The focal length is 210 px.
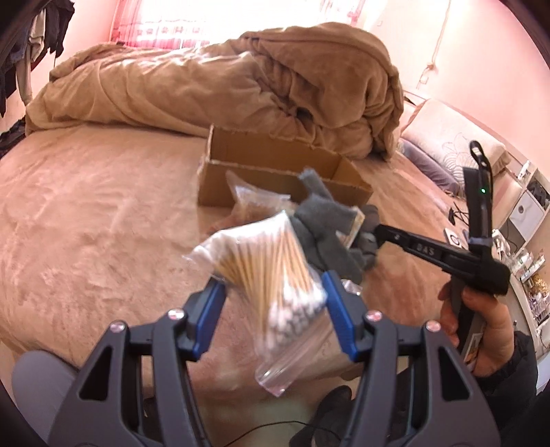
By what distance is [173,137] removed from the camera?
394 mm

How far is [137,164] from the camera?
29.2 cm

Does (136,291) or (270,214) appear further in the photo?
(270,214)

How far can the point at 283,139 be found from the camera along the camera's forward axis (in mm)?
342

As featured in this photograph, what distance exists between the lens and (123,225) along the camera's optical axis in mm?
199

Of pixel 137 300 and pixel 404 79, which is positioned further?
pixel 404 79

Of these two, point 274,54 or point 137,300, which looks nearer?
point 137,300

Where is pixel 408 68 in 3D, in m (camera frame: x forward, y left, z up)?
(1.333, -1.331, 1.516)

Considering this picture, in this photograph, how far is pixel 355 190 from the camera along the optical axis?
29.0 centimetres

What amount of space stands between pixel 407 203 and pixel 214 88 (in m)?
0.566

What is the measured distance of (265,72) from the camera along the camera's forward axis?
1.367 ft

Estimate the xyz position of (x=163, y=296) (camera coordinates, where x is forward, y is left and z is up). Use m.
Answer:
(0.170, 0.103, -0.069)

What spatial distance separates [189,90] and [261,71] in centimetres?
17.2

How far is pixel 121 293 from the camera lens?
0.154 meters

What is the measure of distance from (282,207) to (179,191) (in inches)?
5.83

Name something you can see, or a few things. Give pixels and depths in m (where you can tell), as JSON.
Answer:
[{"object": "rumpled tan duvet", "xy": [241, 79], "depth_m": 0.378}, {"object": "box", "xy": [275, 169]}]

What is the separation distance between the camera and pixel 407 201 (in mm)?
510
